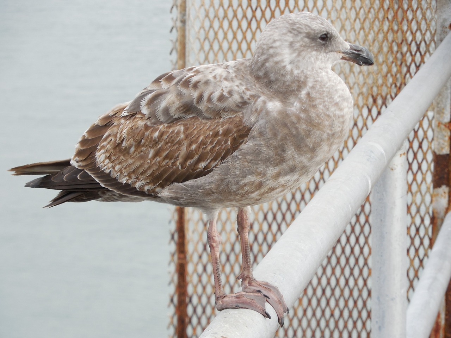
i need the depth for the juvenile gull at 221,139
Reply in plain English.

The estimated depth of the juvenile gull at 221,139 from the camera is 1.007 m.

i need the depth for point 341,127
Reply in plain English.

The estimated depth of point 341,127 from the camera is 1.003 m.

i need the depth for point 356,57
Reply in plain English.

The estimated depth of point 356,57 from the camera is 1.038 m.

